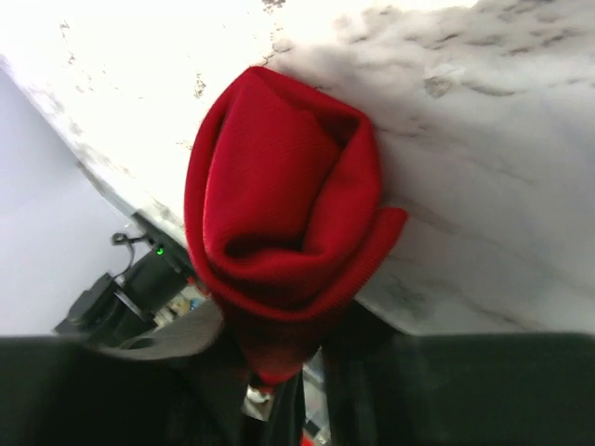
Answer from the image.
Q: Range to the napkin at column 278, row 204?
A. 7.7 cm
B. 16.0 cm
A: A
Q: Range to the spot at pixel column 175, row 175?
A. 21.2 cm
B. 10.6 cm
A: A
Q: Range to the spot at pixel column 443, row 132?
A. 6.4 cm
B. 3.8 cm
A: A
